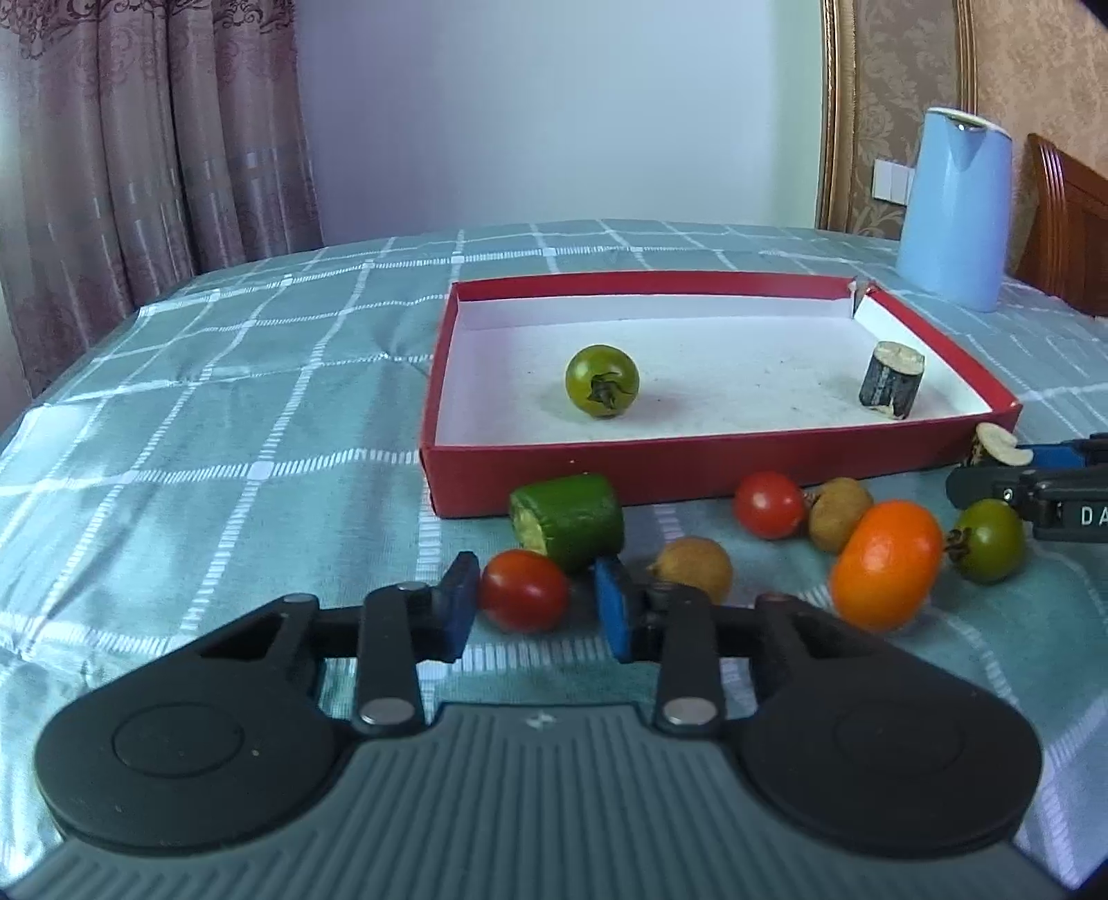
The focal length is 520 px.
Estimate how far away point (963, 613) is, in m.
0.136
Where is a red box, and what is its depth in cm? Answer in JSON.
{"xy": [752, 363], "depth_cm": 29.0}
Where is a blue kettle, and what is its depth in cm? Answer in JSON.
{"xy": [952, 254], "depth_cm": 41.7}
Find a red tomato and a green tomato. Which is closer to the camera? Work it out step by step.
Red tomato: pixel (525, 592), depth: about 14.5 cm
Green tomato: pixel (602, 376), depth: about 23.1 cm
Compare the depths: 14.5 < 23.1
Answer: red tomato
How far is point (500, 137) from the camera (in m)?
1.019
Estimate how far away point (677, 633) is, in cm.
8.2
